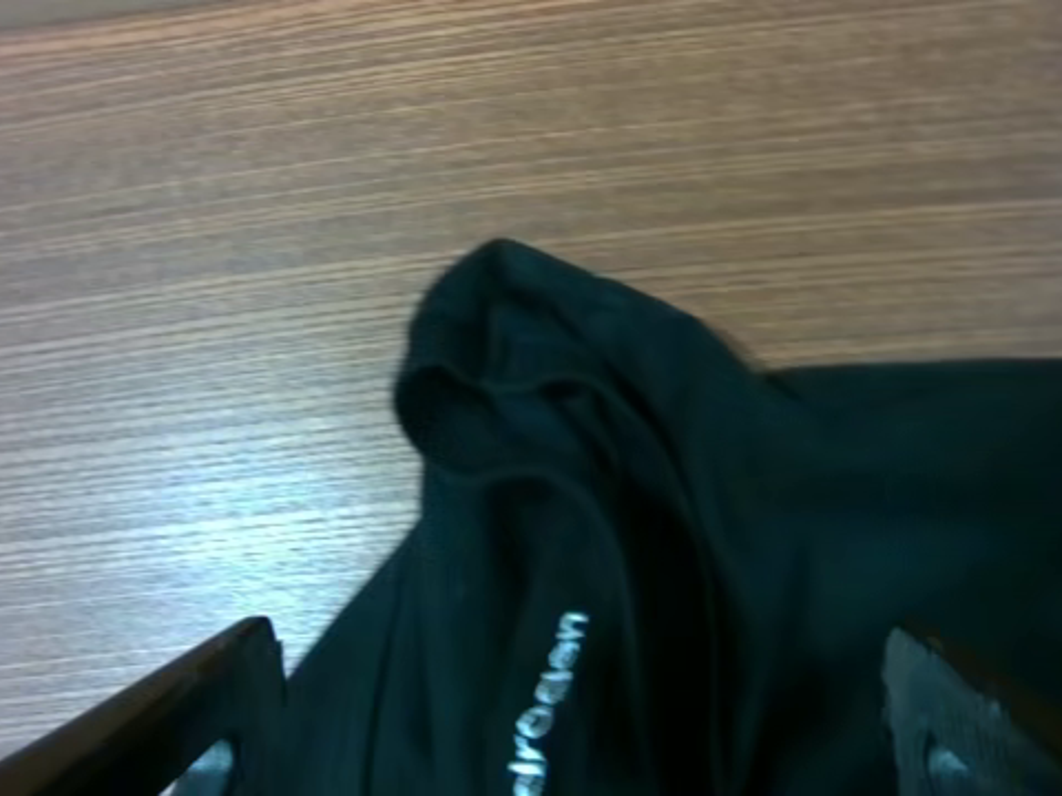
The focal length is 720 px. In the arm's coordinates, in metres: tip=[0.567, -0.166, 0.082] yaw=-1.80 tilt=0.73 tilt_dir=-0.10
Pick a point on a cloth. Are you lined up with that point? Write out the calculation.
Cloth: pixel (698, 518)
Spot straight below the gripper: (617, 629)
Error right in the image ≈ 0.020 m
Error up in the image ≈ 0.026 m
Image right, in the arm's axes = (cos(yaw), sin(yaw)) = (cos(-1.80), sin(-1.80)) = (-0.227, -0.974)
Image up, in the arm's axes = (-sin(yaw), cos(yaw)) = (0.974, -0.227)
Move = error right · image right + error up · image up = 0.020 · (-0.227, -0.974) + 0.026 · (0.974, -0.227) = (0.021, -0.025) m
New position = tip + move = (0.567, -0.166) + (0.021, -0.025) = (0.588, -0.191) m
Length of the move = √(0.021² + (-0.025)²) = 0.033 m
Lined up (within 0.02 m)? 0.033 ≥ 0.02, so no
